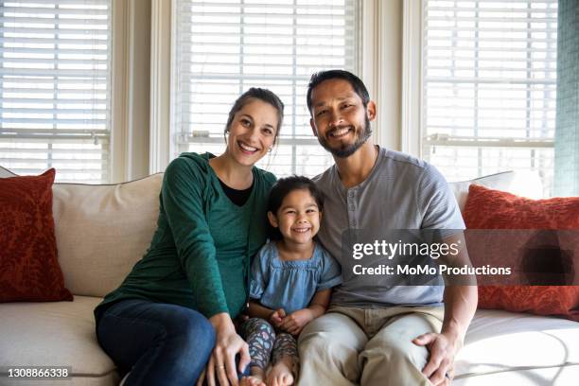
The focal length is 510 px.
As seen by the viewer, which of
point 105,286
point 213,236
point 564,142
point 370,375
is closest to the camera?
point 370,375

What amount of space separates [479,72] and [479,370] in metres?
1.86

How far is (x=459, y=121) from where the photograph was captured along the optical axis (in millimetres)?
2834

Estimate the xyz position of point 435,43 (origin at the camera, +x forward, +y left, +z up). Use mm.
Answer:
(2828, -807, 823)

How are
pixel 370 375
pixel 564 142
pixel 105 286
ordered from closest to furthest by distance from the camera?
pixel 370 375 < pixel 105 286 < pixel 564 142

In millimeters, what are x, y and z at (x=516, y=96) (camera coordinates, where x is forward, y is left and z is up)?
(2826, -1251, 530)

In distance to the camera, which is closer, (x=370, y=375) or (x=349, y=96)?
(x=370, y=375)

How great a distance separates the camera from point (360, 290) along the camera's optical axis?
167 centimetres

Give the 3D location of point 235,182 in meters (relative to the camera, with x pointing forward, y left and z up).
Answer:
(1.71, 0.18, 0.04)

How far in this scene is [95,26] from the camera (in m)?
2.78

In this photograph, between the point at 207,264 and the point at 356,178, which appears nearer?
the point at 207,264

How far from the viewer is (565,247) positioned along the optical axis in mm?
1844

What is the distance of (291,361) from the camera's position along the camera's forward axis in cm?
144

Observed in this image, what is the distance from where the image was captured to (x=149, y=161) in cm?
279

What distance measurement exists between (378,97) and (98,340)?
6.26 feet

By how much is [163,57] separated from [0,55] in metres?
0.89

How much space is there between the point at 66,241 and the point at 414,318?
1.39 metres

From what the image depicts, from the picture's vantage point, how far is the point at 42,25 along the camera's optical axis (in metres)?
2.78

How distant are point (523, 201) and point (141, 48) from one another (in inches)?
81.4

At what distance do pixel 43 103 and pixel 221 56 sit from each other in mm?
1003

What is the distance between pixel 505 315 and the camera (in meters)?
1.82

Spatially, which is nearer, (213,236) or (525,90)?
(213,236)

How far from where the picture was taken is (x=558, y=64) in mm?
2793
